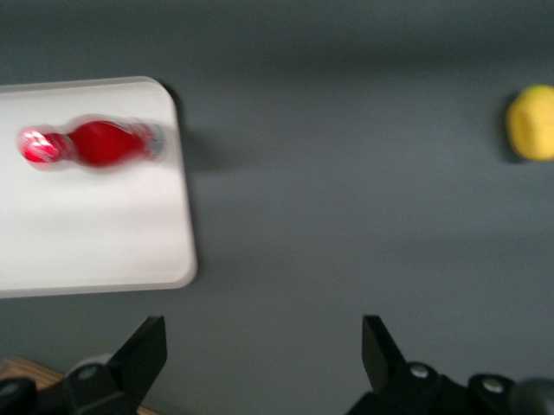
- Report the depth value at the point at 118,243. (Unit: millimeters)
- approximately 441 mm
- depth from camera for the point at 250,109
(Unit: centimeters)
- approximately 40.6 cm
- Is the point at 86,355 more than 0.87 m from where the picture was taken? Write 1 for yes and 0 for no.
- 0
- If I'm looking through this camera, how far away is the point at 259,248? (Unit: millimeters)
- approximately 445 mm
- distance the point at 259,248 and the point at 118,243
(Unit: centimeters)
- approximately 18.8 cm
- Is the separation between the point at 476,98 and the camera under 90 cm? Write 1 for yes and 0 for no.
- 1
